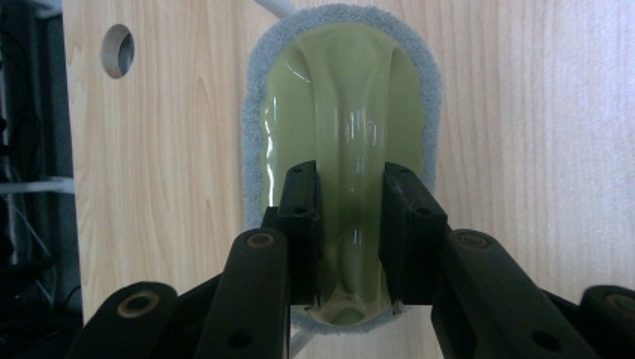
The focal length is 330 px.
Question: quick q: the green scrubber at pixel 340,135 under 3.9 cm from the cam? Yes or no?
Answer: No.

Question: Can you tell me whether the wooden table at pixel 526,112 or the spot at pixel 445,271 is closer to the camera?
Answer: The spot at pixel 445,271 is in front.

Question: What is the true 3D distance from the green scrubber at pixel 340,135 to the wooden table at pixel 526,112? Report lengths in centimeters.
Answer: I'd say 12.6 cm.

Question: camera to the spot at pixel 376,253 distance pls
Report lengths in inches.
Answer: That's 3.8 in.

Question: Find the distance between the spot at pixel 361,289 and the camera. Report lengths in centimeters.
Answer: Maybe 9.7 cm.

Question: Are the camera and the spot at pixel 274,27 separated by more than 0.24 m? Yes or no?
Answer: No.

